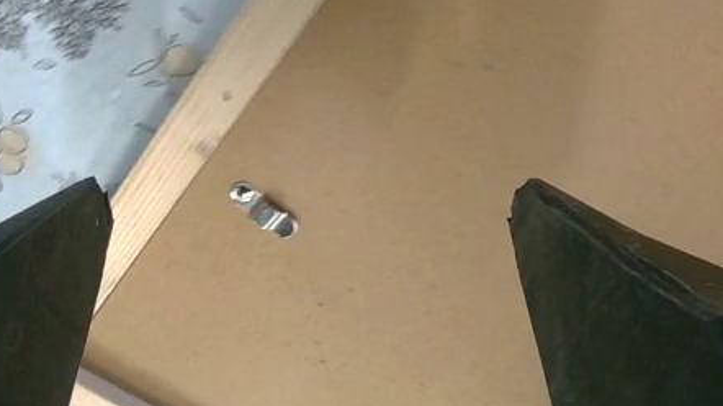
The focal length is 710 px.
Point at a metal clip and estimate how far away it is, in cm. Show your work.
Position in the image: (265, 210)
Opposite edges: (231, 187), (292, 234)
Size in pixels = √((292 - 231)² + (234 - 187)²) = 77 px
Real size ≈ 2.3 cm
Distance from the camera = focal length × real size / size in pixels = 710 × 2.3 / 77 = 21.2 cm
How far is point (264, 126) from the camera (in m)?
0.203
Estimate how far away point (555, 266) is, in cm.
12.1
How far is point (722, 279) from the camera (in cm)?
8.9
